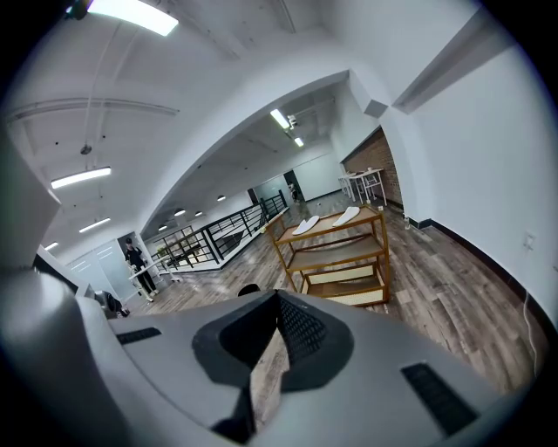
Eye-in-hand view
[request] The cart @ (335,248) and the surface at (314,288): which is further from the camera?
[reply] surface at (314,288)
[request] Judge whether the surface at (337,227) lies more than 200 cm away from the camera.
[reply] No.
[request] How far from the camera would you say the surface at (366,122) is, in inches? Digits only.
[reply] 66.3
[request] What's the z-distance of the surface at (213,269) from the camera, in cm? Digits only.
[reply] 277.4
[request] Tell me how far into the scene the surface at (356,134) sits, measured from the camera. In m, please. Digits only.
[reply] 2.378
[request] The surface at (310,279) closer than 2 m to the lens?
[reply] Yes.
